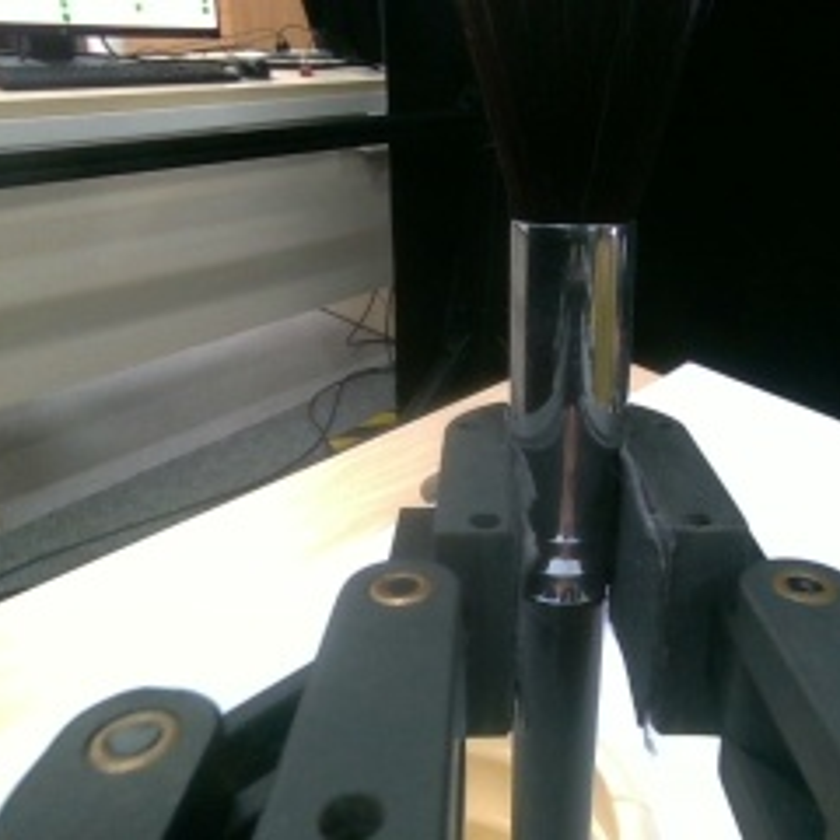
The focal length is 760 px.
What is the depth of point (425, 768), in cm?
5.0
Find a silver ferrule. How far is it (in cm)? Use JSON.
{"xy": [572, 257], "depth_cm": 8.2}
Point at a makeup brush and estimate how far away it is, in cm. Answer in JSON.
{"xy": [575, 61], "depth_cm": 7.2}
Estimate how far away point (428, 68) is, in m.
1.266
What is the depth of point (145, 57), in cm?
151.0
